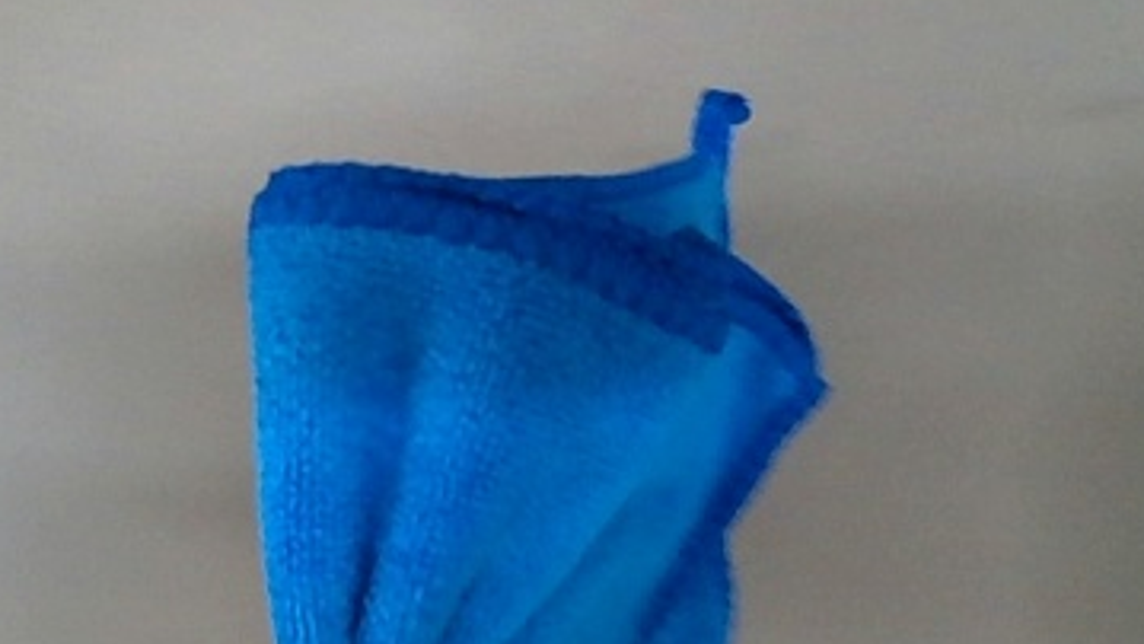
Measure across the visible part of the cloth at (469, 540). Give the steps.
Actual span ≈ 5.9 cm
Opposite edges: (267, 548), (725, 531)
Apparent span = √((725 − 267)² + (548 − 531)²) = 458 px
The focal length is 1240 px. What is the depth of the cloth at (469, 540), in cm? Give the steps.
Distance from the camera = focal length × actual span ÷ apparent span = 1240 × 5.9 ÷ 458 = 16.0 cm
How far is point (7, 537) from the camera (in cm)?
64.0
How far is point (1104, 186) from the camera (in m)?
0.327
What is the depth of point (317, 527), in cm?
15.4
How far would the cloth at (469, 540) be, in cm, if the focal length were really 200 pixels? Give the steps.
Distance from the camera = focal length × actual span ÷ apparent span = 200 × 5.9 ÷ 458 = 2.6 cm
